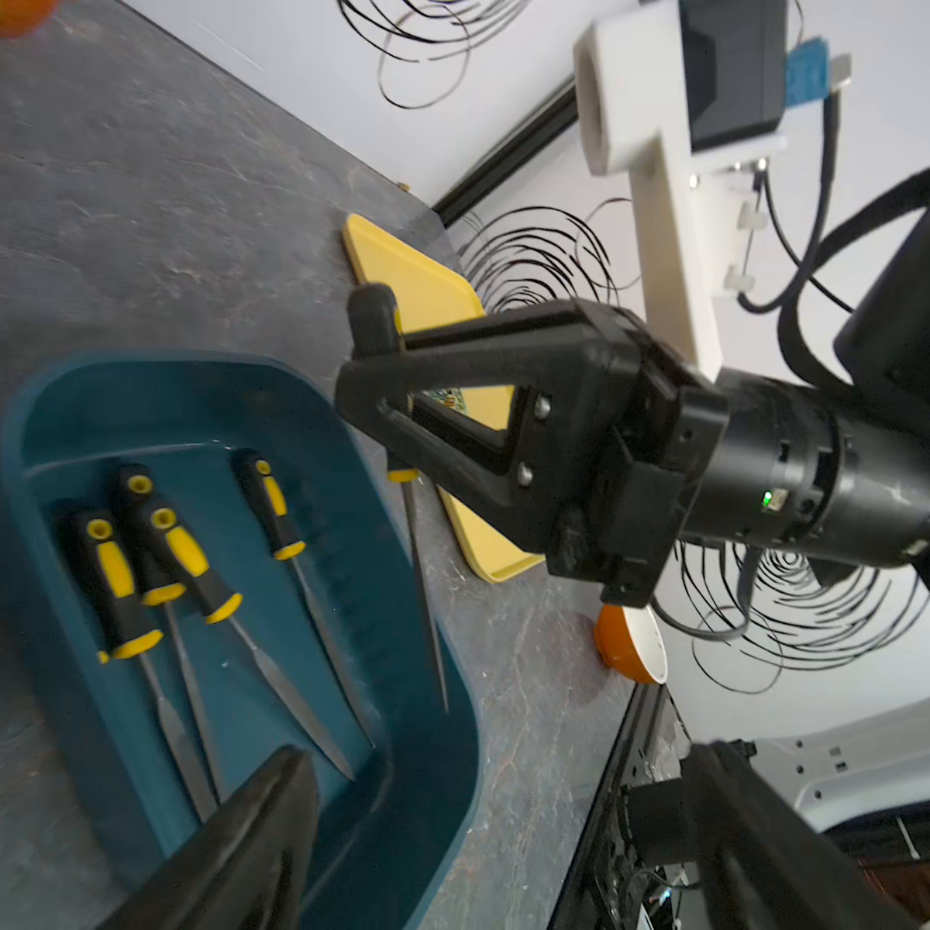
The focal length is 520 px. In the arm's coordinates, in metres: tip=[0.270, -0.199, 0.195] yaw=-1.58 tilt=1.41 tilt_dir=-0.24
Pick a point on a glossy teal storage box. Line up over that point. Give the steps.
Glossy teal storage box: at (166, 411)
Spot straight below the gripper: (34, 900)
Gap right in the image ≈ -0.055 m, ignoring height (the point only appears right of the landing spot because of the viewpoint)
Gap up in the image ≈ 0.168 m
Image right, in the arm's axes = (cos(yaw), sin(yaw)) = (cos(-1.58), sin(-1.58)) = (-0.009, -1.000)
Image up, in the arm's axes = (-sin(yaw), cos(yaw)) = (1.000, -0.009)
Move = gap right × image right + gap up × image up = -0.055 × (-0.009, -1.000) + 0.168 × (1.000, -0.009) = (0.168, 0.053) m
Target = tip + move = (0.270, -0.199) + (0.168, 0.053) = (0.438, -0.146) m
Distance to move = √(0.168² + 0.053²) = 0.176 m
Lined up before moving (within 0.02 m)? 0.176 ≥ 0.02, so no
